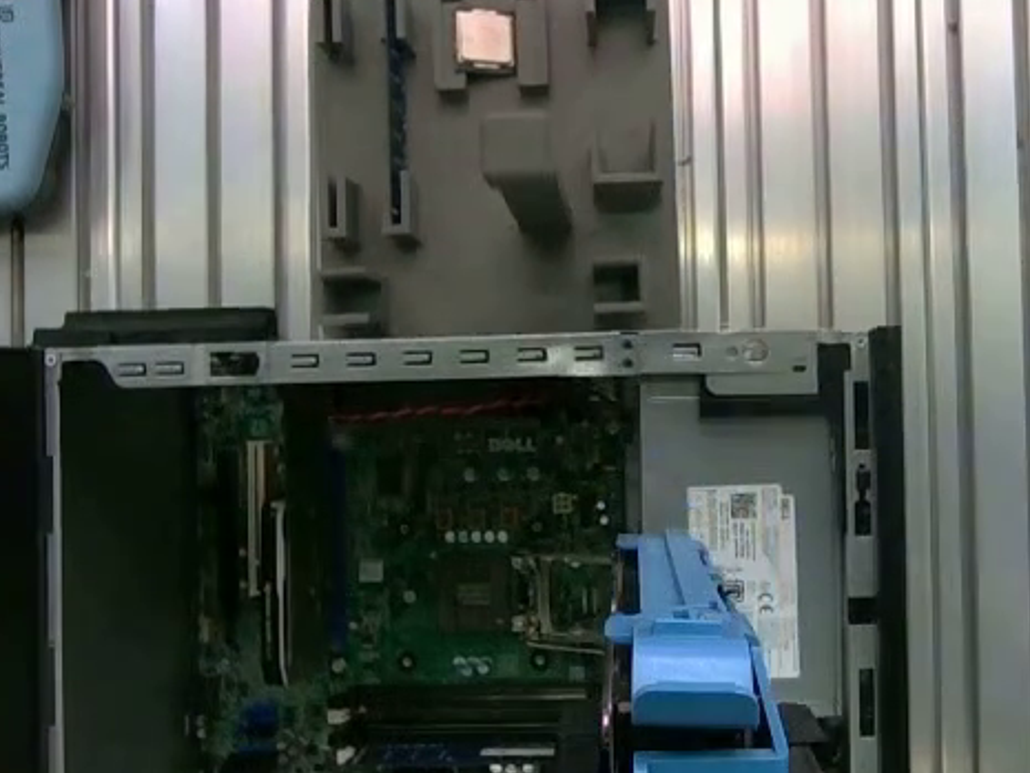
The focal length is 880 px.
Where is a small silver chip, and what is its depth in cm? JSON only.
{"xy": [483, 29], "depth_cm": 50.2}
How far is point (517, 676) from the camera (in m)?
0.490
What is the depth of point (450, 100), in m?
0.509
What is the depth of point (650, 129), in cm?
50.5
